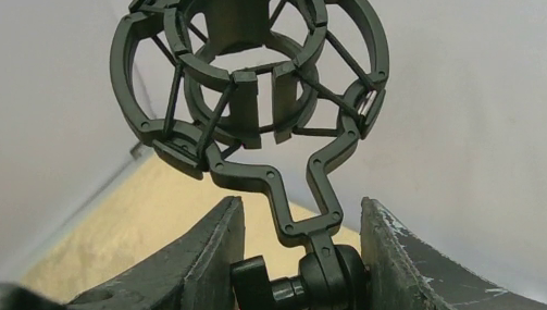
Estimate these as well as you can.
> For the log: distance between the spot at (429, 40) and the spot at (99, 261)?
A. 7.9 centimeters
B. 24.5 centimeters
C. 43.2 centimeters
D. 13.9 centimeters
C
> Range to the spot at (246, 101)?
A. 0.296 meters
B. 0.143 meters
B
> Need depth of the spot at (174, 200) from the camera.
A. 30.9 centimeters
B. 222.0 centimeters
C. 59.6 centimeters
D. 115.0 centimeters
C
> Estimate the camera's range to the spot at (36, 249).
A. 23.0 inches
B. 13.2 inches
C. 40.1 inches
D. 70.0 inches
A
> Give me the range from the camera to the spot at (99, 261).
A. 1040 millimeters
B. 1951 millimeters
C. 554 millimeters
C
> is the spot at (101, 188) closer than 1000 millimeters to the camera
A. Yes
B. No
A
